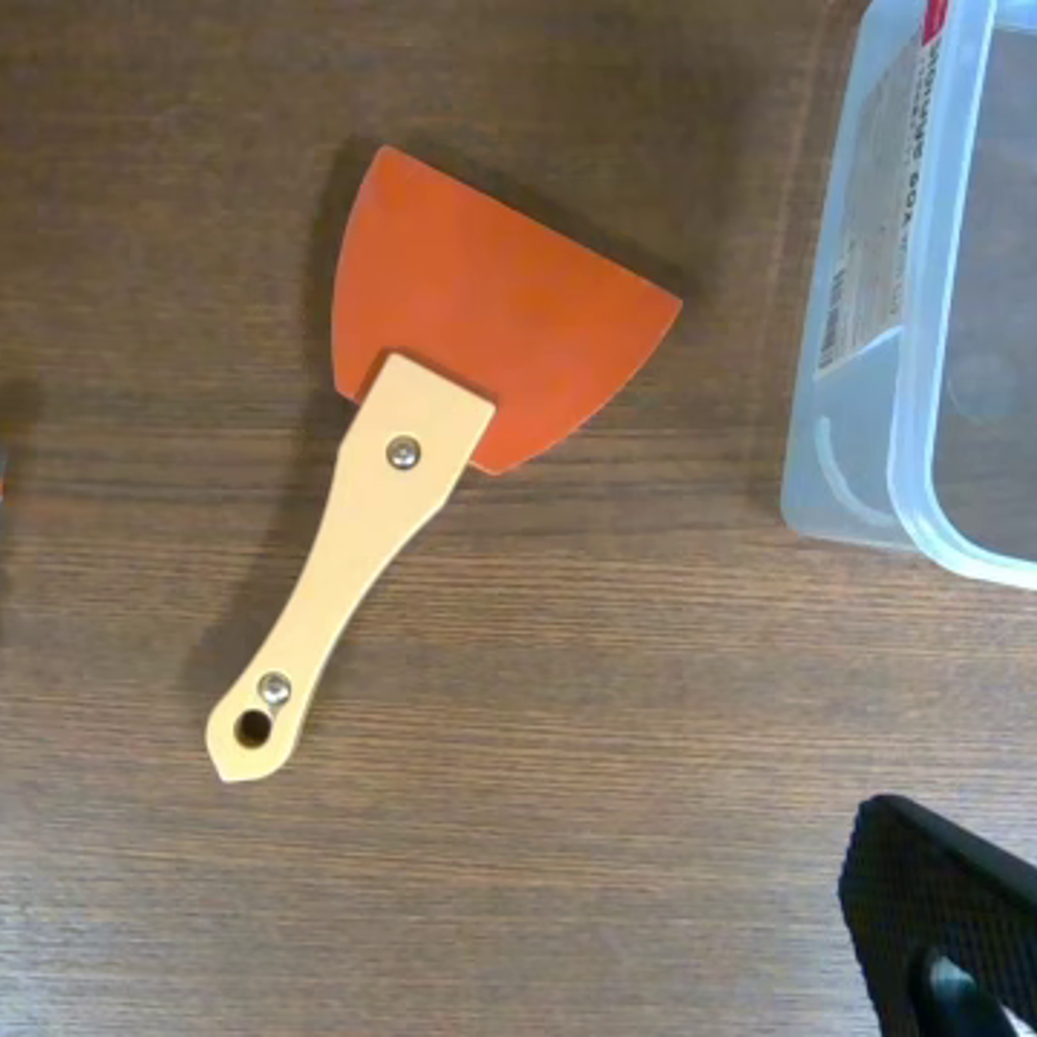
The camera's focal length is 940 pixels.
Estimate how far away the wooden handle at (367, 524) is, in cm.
26.2
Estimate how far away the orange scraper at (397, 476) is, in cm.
26.6
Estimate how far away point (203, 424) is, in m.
0.282
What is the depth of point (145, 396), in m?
0.283
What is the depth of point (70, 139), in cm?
28.9
